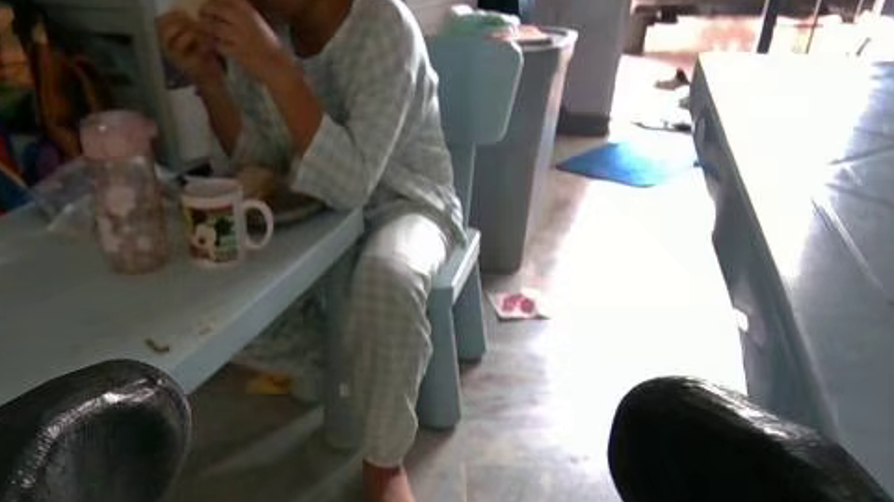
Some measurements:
(1) What does the bottle at (x=116, y=136) measure across? Measure in mm.
Solution: 76
(2) Give me a length estimate for the bottle at (x=116, y=136). Measure in mm.
Solution: 194
